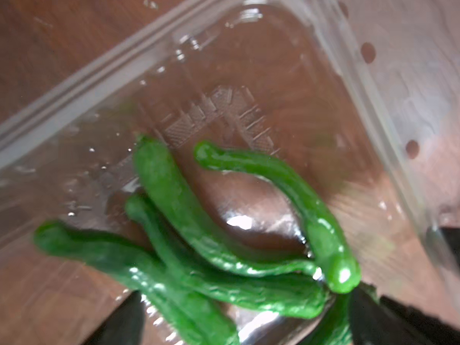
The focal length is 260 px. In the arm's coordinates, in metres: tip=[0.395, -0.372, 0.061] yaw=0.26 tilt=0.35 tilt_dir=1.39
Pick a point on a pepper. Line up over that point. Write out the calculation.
Pepper: at (194, 314)
Going straight down, the gripper lands at: (242, 259)
Offset right in the image ~ -0.023 m
Offset up in the image ~ -0.025 m
Image right, in the arm's axes = (cos(yaw), sin(yaw)) = (cos(0.26), sin(0.26)) = (0.966, 0.257)
Image up, in the arm's axes = (-sin(yaw), cos(yaw)) = (-0.257, 0.966)
Move = offset right * image right + offset up * image up = -0.023 * (0.966, 0.257) + (-0.025) * (-0.257, 0.966) = (-0.016, -0.030) m
New position = tip + move = (0.395, -0.372) + (-0.016, -0.030) = (0.379, -0.402) m
Length of the move = sqrt((-0.016)**2 + (-0.030)**2) = 0.034 m
Lined up to begin with (within 0.02 m)? 0.034 >= 0.02, so no
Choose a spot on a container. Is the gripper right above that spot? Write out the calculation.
Container: at (429, 75)
Going straight down, the gripper lands at: (242, 259)
Offset right in the image ~ 0.101 m
Offset up in the image ~ 0.079 m
Image right, in the arm's axes = (cos(yaw), sin(yaw)) = (cos(0.26), sin(0.26)) = (0.966, 0.257)
Image up, in the arm's axes = (-sin(yaw), cos(yaw)) = (-0.257, 0.966)
Move = offset right * image right + offset up * image up = 0.101 * (0.966, 0.257) + 0.079 * (-0.257, 0.966) = (0.077, 0.102) m
New position = tip + move = (0.395, -0.372) + (0.077, 0.102) = (0.472, -0.270) m
Length of the move = sqrt(0.077**2 + 0.102**2) = 0.128 m
Lined up (within 0.02 m)? 0.128 >= 0.02, so no
